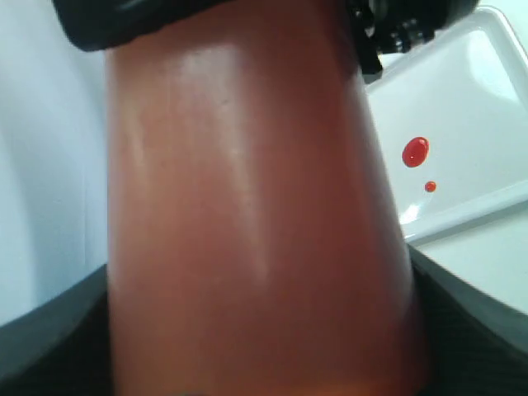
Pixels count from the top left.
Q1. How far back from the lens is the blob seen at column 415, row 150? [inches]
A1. ~16.5 in

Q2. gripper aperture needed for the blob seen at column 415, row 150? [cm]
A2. ~3.2 cm

